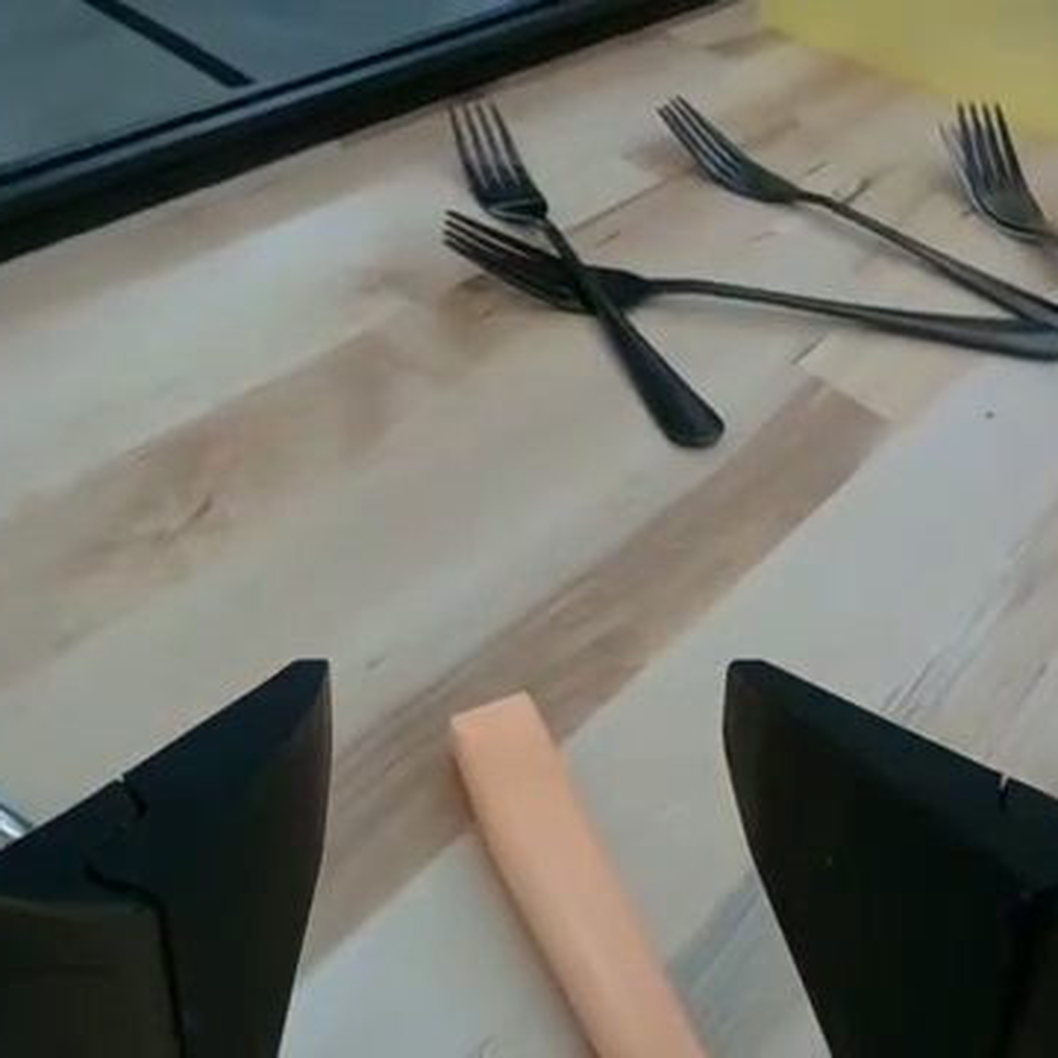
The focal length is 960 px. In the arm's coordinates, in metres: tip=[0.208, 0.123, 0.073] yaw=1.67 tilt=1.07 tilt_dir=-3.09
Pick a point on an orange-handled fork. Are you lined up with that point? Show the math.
Orange-handled fork: at (556, 865)
Spot straight below the gripper: (452, 950)
Gap right in the image ≈ 0.018 m
Gap up in the image ≈ 0.013 m
Image right, in the arm's axes = (cos(yaw), sin(yaw)) = (cos(1.67), sin(1.67)) = (-0.099, 0.995)
Image up, in the arm's axes = (-sin(yaw), cos(yaw)) = (-0.995, -0.099)
Move = gap right × image right + gap up × image up = 0.018 × (-0.099, 0.995) + 0.013 × (-0.995, -0.099) = (-0.015, 0.017) m
New position = tip + move = (0.208, 0.123) + (-0.015, 0.017) = (0.193, 0.140) m
Distance to move = √((-0.015)² + 0.017²) = 0.023 m
Lined up (within 0.02 m)? 0.023 ≥ 0.02, so no
